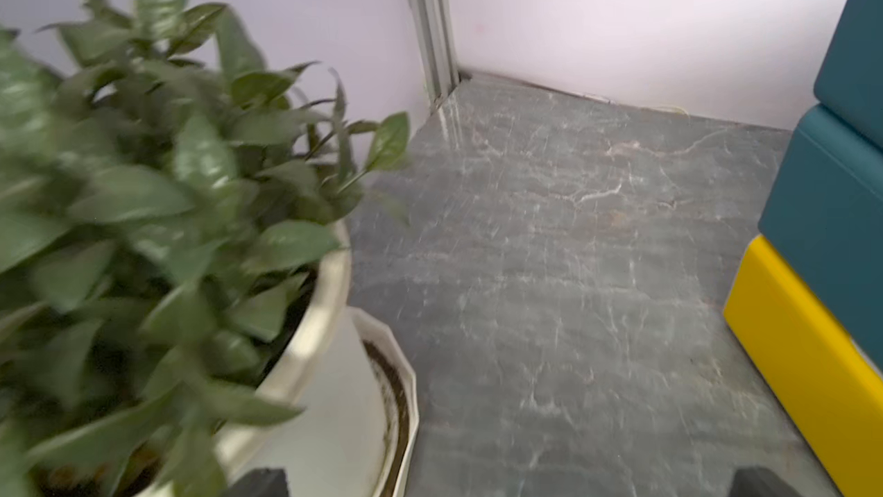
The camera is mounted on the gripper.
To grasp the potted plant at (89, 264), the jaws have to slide left.
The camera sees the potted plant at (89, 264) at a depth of 10.9cm.
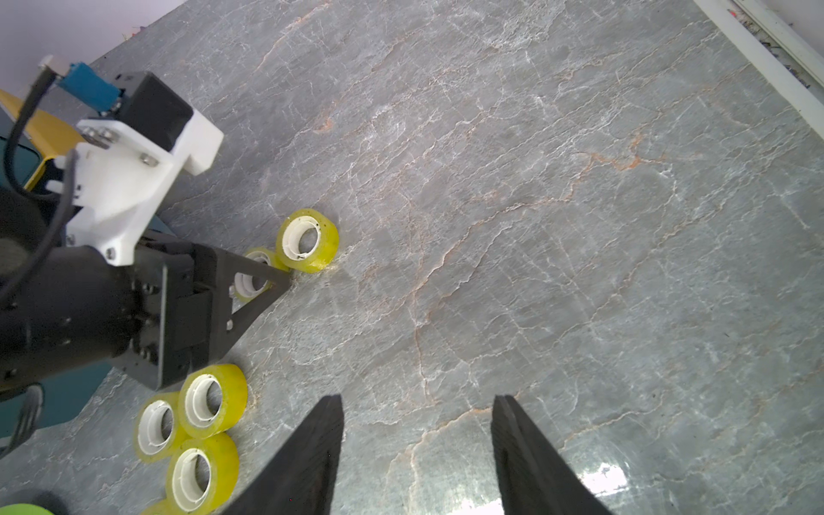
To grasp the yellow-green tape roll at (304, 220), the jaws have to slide left.
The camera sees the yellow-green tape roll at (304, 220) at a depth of 24.4cm.
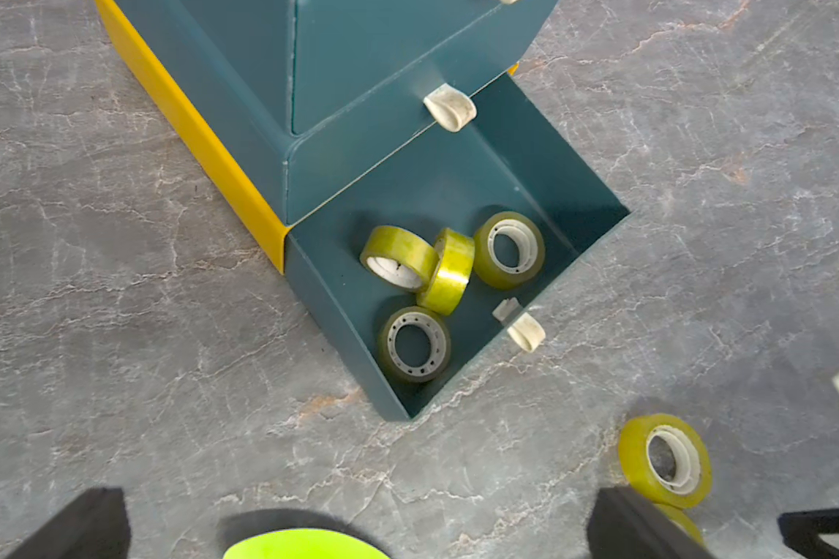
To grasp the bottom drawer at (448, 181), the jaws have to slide right.
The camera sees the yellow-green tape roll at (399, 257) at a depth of 28.7cm.
